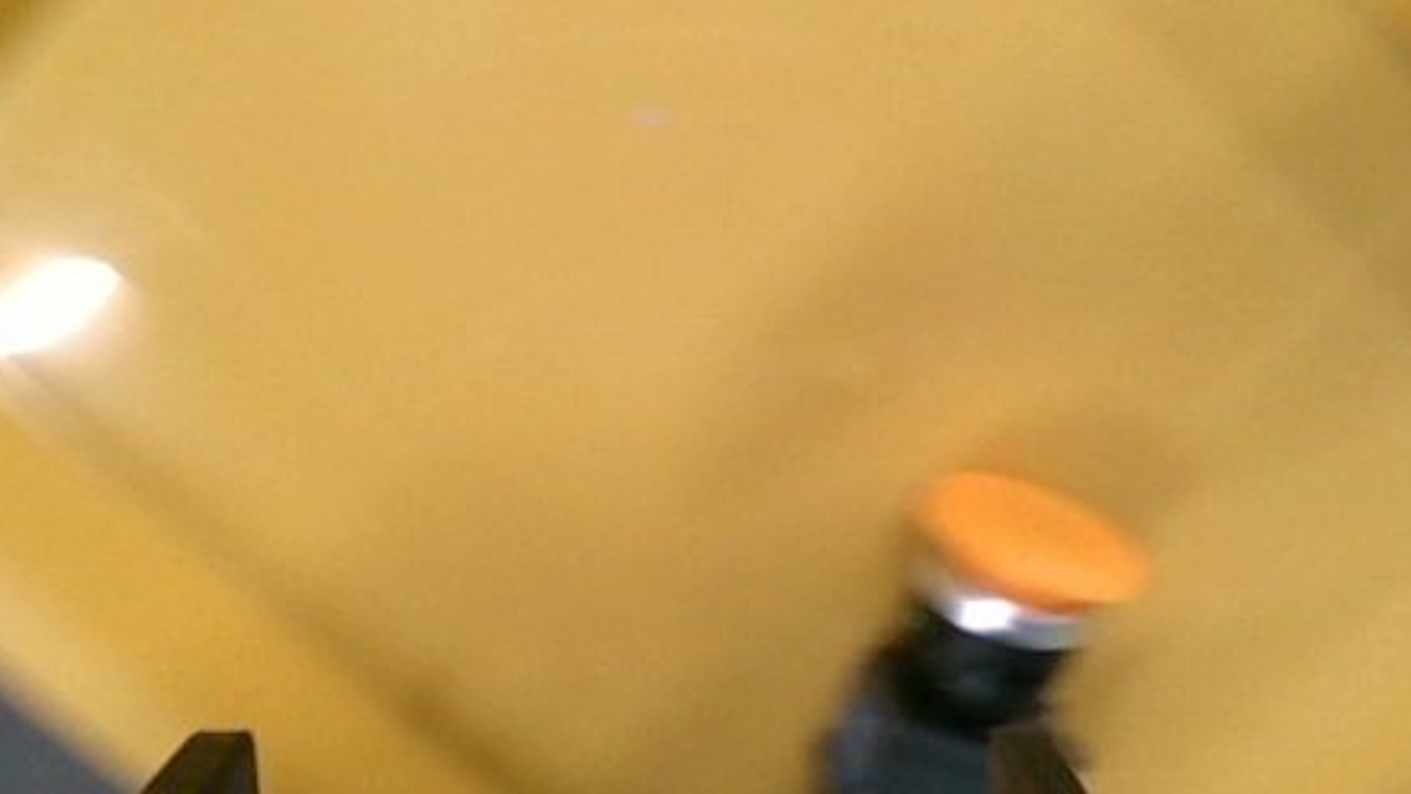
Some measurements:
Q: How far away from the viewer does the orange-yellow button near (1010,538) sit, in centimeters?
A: Roughly 21.8 centimeters
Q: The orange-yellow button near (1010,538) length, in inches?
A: Roughly 1.7 inches
